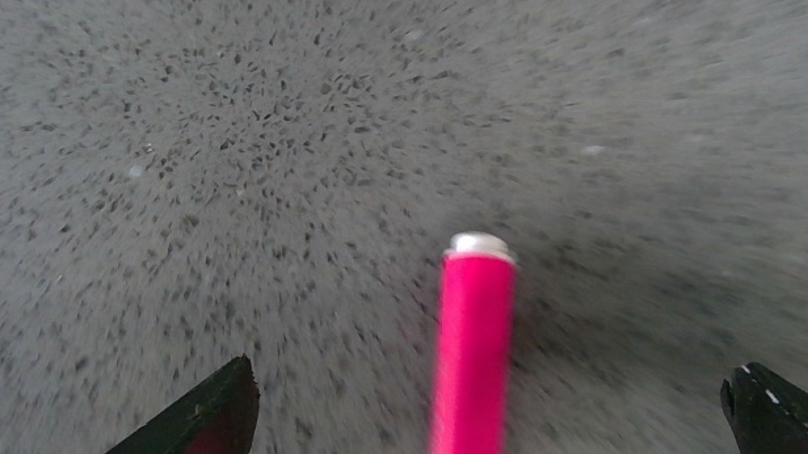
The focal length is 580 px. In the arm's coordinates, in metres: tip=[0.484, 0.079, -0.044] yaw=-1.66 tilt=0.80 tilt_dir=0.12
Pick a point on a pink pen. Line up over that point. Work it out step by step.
Pink pen: pixel (466, 386)
Going straight down, the gripper lands at: (501, 376)
Error right in the image ≈ -0.008 m
Error up in the image ≈ -0.003 m
Image right, in the arm's axes = (cos(yaw), sin(yaw)) = (cos(-1.66), sin(-1.66)) = (-0.089, -0.996)
Image up, in the arm's axes = (-sin(yaw), cos(yaw)) = (0.996, -0.089)
Move = error right × image right + error up × image up = -0.008 × (-0.089, -0.996) + (-0.003) × (0.996, -0.089) = (-0.002, 0.008) m
Target = tip + move = (0.484, 0.079) + (-0.002, 0.008) = (0.482, 0.087) m
Distance to move = √((-0.002)² + 0.008²) = 0.008 m
Already lined up (within 0.02 m)? 0.008 < 0.02, so yes
